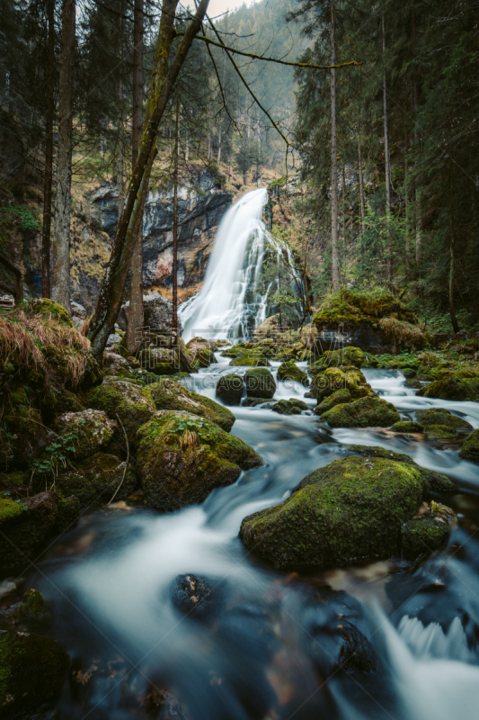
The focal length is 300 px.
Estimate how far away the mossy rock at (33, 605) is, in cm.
211.5
